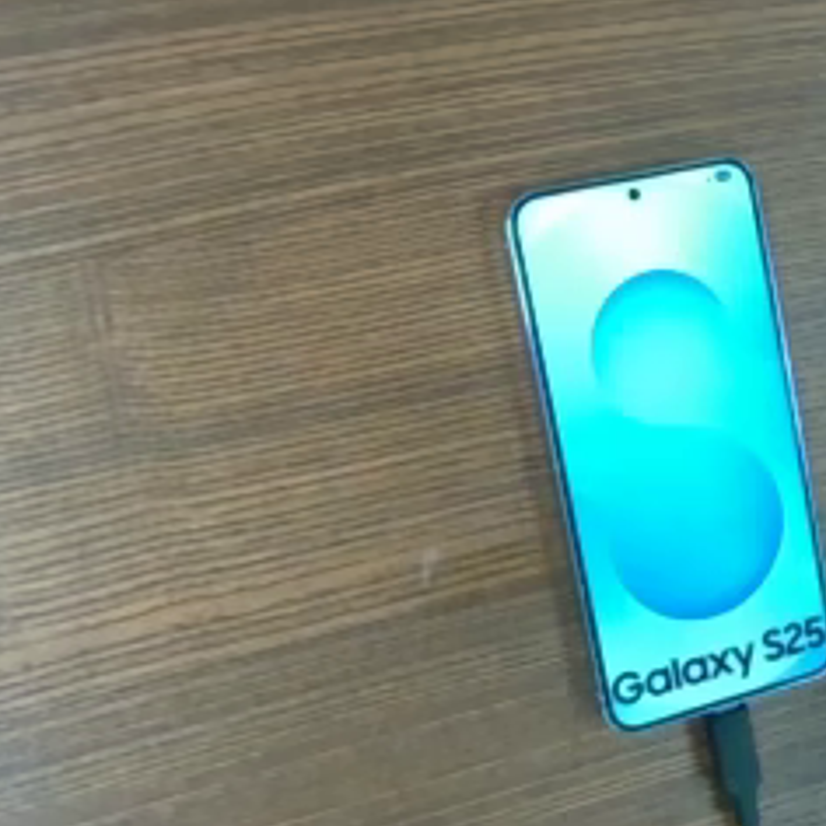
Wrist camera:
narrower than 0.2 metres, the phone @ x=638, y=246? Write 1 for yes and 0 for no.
1
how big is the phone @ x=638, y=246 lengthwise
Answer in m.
Somewhere around 0.143 metres.
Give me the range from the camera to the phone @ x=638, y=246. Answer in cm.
Depth: 30.0 centimetres.
